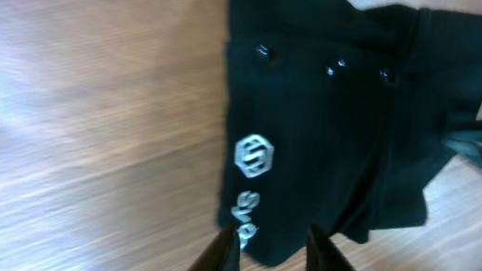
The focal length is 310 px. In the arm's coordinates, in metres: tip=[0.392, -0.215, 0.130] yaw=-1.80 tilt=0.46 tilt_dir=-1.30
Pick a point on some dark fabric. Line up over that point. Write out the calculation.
Dark fabric: at (353, 128)
Where the gripper would land: (197, 134)
Gap right in the picture ≈ 0.128 m
Gap up in the picture ≈ -0.005 m
Picture right, in the arm's axes = (cos(yaw), sin(yaw)) = (cos(-1.80), sin(-1.80)) = (-0.227, -0.974)
Picture up, in the arm's axes = (-sin(yaw), cos(yaw)) = (0.974, -0.227)
Move = gap right × picture right + gap up × picture up = 0.128 × (-0.227, -0.974) + (-0.005) × (0.974, -0.227) = (-0.034, -0.124) m
Goal = tip + move = (0.392, -0.215) + (-0.034, -0.124) = (0.358, -0.339) m
Distance to move = √((-0.034)² + (-0.124)²) = 0.129 m
Lined up to begin with (within 0.02 m)? 0.129 ≥ 0.02, so no
